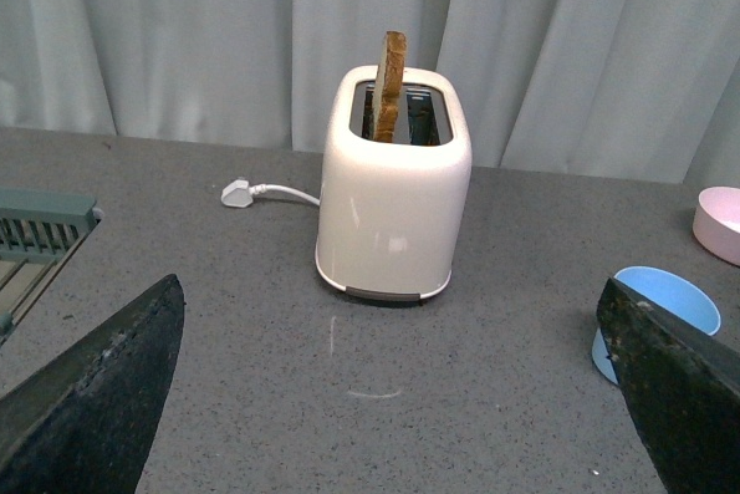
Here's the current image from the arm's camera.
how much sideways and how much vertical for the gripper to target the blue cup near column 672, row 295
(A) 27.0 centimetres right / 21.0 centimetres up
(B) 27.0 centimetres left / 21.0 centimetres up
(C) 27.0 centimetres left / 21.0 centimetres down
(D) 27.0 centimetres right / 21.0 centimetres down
(D) 27.0 centimetres right / 21.0 centimetres down
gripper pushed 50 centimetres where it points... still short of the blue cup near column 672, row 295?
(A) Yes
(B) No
(B) No
